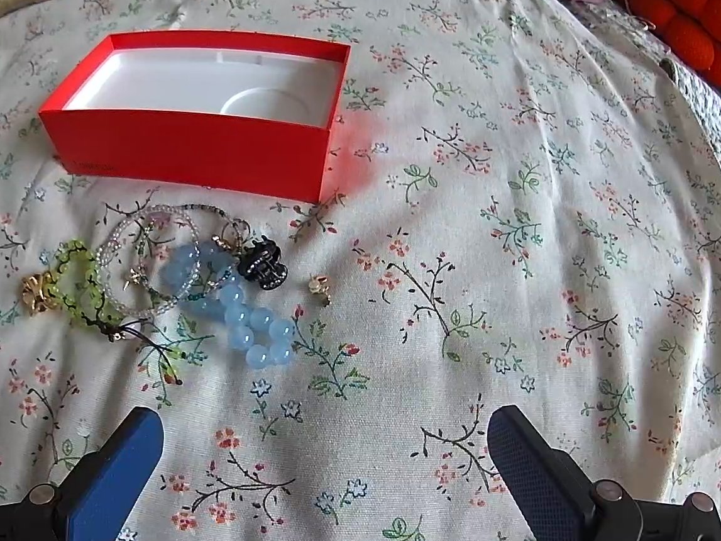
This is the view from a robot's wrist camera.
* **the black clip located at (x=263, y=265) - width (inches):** 1
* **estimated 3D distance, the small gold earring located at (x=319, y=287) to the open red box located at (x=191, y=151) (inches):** 4
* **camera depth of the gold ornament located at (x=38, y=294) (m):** 0.17
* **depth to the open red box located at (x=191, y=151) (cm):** 19
